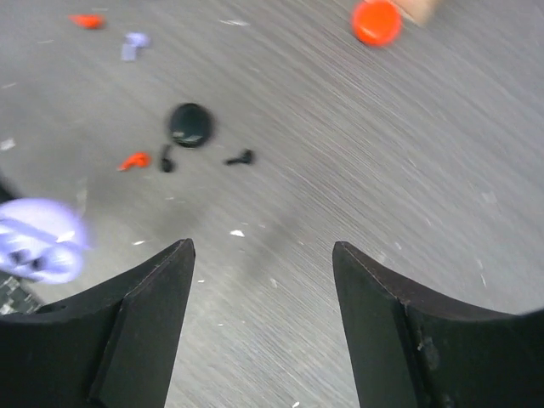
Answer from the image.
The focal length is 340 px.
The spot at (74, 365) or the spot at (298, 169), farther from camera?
It would be the spot at (298, 169).
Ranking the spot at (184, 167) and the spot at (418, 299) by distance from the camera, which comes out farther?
The spot at (184, 167), I'd say.
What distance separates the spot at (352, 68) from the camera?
Close to 37.1 cm.
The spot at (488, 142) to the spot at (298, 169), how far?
Straight line: 20.9 cm.
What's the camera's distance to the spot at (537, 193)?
35.3 cm, roughly.
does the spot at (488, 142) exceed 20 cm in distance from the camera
yep
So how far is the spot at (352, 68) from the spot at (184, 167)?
Around 21.6 cm.
